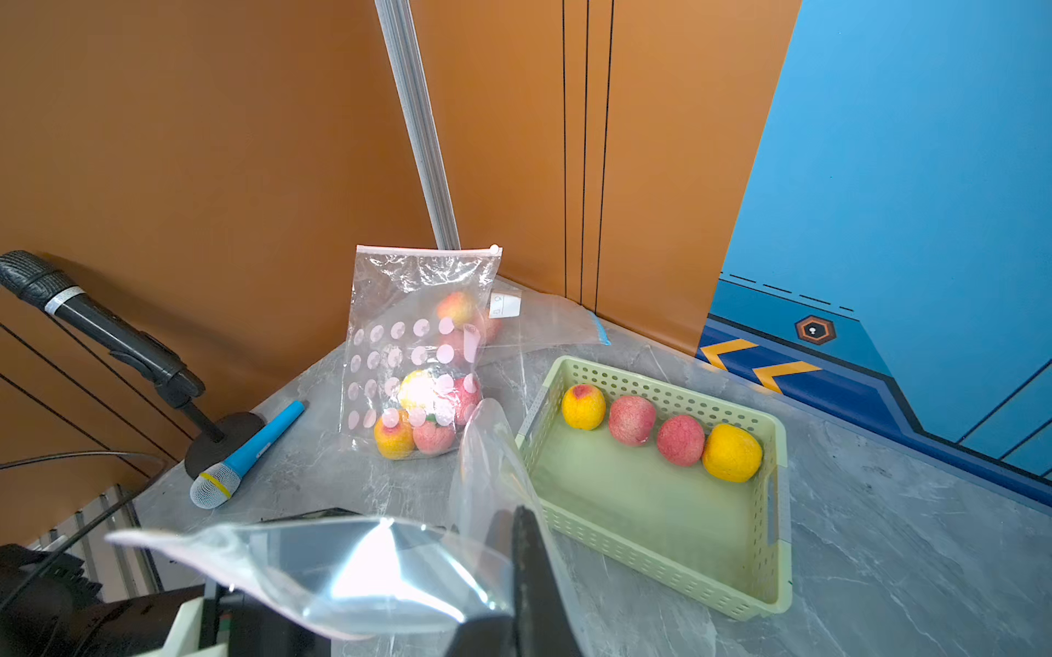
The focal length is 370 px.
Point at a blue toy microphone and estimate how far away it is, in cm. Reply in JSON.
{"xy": [250, 449], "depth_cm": 56.4}
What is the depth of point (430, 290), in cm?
64.1
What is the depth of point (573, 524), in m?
0.42
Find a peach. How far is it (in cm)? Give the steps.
Position in the image: (631, 420)
Edge pixels: (623, 443), (639, 396)
Size in pixels = √((639 - 623)² + (443 - 396)²) = 50 px
Actual size ≈ 6.4 cm
Distance from the camera = focal length × actual size / size in pixels = 370 × 6.4 / 50 = 47.4 cm
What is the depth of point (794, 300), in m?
0.52
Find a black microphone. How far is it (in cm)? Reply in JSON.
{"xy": [86, 310], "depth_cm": 43.9}
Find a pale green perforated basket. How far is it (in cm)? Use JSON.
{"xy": [672, 575], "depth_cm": 38.3}
